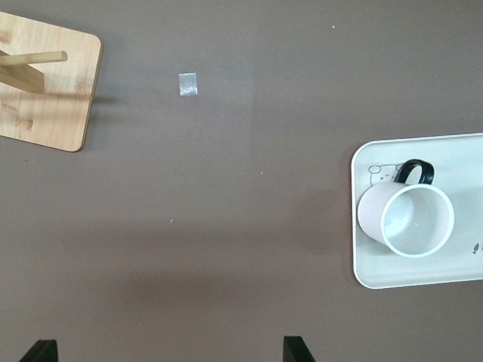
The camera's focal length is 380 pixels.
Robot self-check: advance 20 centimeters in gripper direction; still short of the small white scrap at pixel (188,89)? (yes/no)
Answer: Yes.
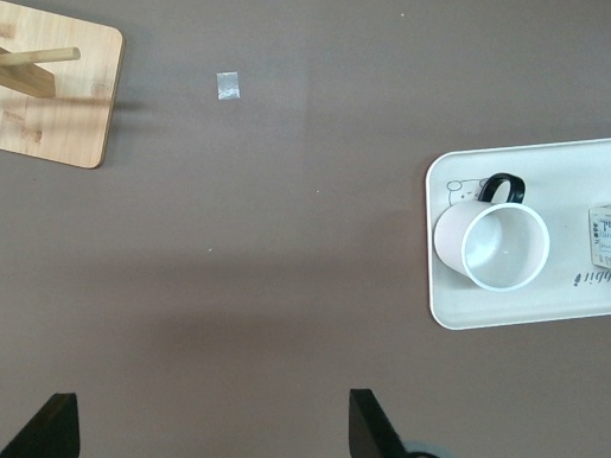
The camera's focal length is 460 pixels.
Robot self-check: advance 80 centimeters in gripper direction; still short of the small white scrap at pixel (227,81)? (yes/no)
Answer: No.
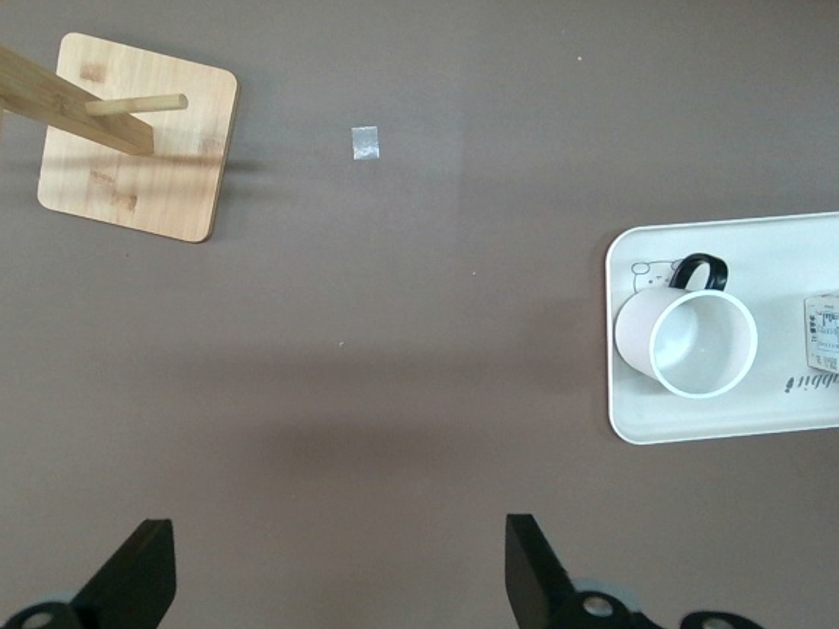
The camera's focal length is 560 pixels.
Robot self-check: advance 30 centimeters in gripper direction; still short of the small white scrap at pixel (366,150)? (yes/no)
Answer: Yes.
